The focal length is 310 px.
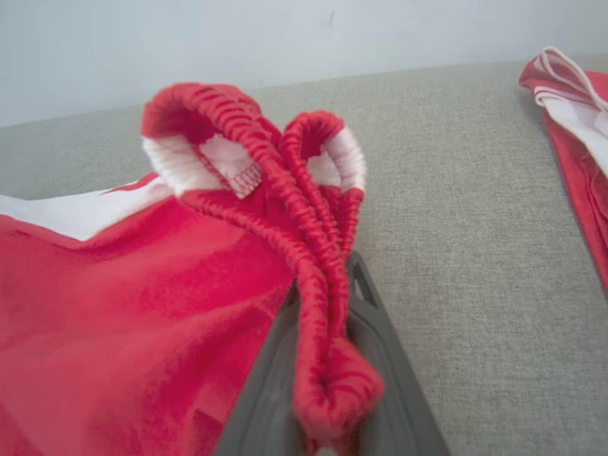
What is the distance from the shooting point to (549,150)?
157 millimetres

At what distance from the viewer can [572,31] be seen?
0.315 metres

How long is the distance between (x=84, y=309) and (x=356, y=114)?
0.185m

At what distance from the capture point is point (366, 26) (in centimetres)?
35.9

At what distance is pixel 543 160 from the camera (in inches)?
6.05

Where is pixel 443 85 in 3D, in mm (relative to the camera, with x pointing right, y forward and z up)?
(103, 217, 106)

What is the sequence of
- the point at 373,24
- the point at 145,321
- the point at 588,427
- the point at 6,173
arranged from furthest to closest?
the point at 373,24
the point at 6,173
the point at 145,321
the point at 588,427

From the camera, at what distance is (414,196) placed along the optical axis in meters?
0.154

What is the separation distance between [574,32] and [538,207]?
34.7cm

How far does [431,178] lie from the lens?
6.27 inches

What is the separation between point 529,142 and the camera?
164 mm

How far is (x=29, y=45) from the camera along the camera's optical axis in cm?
44.7

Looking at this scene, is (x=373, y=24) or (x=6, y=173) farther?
(x=373, y=24)

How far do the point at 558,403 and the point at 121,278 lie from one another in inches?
7.19

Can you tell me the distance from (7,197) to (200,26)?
29.8cm

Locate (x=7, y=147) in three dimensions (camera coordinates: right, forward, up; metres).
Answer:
(-0.228, 0.258, 0.062)

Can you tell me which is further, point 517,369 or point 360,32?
point 360,32

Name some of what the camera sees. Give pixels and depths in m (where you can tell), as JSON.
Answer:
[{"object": "red cloth", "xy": [96, 284], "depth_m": 0.155}, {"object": "waistband", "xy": [312, 208]}]
